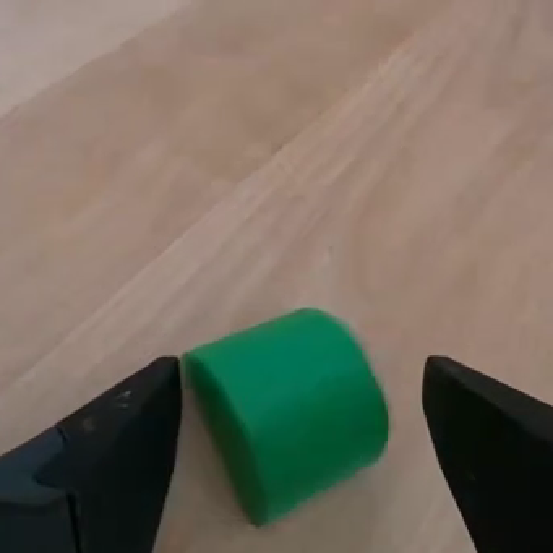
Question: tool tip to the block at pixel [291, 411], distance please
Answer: 1.4 cm

